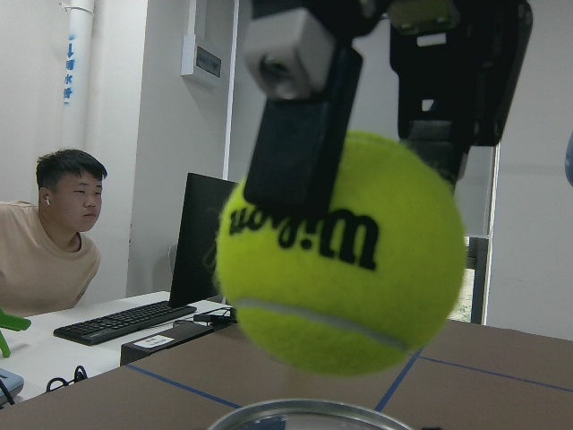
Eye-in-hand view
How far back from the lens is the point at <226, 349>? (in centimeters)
80.0 centimeters
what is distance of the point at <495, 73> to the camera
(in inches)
5.8 inches
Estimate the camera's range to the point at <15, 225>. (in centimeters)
127.0 centimeters
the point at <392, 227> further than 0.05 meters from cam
yes
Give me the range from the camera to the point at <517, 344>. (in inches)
39.0 inches
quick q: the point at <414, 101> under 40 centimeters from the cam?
yes
